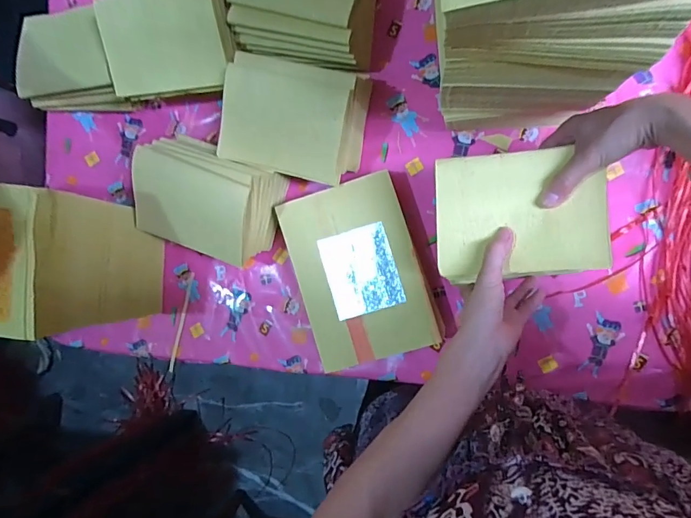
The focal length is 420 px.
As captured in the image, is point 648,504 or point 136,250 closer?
point 648,504

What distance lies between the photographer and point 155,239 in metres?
0.631

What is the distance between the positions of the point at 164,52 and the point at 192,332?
38.3 cm

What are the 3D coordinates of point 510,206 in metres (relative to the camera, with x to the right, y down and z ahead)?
(0.168, -0.053, 0.416)

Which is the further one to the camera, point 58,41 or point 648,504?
point 58,41

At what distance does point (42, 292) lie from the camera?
1.570 ft

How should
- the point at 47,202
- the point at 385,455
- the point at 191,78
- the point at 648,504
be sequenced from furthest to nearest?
the point at 191,78 > the point at 47,202 > the point at 385,455 > the point at 648,504

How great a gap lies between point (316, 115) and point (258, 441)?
126.9 cm

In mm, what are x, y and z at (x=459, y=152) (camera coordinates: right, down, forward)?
(154, -142, 556)

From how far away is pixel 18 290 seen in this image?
1.526 feet

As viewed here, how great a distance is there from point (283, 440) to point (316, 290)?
3.508 feet

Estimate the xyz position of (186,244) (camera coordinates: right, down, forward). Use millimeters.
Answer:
(-216, -20, 600)

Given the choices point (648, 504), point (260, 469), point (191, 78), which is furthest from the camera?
point (260, 469)

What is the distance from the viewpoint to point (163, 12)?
0.538m

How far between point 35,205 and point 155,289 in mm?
215

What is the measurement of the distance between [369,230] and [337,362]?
17.6 cm

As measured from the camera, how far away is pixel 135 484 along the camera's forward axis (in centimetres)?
122.3

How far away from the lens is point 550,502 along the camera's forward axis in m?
0.252

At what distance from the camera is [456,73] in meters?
0.383

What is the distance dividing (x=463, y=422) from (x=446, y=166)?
0.241 metres

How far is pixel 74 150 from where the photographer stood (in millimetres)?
683

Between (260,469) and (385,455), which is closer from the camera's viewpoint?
(385,455)

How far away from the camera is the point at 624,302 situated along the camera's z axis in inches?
20.04
